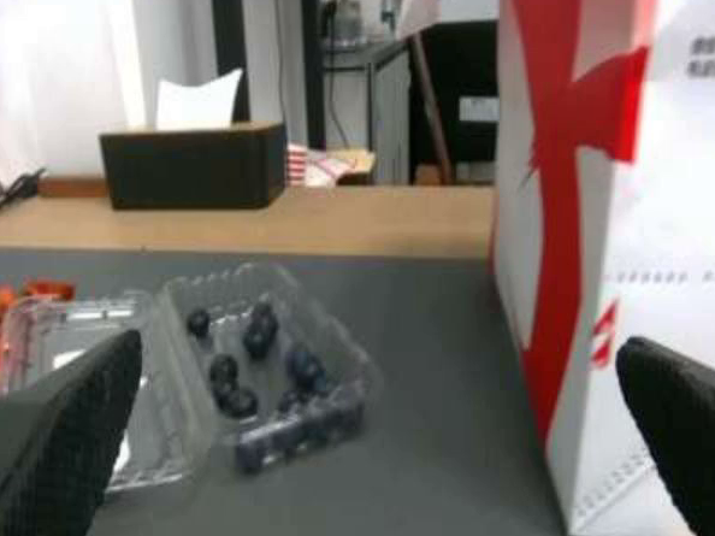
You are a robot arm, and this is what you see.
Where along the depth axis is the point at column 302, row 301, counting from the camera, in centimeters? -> about 44.1 centimeters
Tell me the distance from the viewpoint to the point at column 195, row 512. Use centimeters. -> about 29.4 centimeters
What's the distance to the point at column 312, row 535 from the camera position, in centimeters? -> about 27.8 centimeters
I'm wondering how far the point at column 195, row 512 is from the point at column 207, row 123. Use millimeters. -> about 580 millimeters
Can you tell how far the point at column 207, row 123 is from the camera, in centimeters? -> about 80.6 centimeters
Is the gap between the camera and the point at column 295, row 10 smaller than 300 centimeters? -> yes
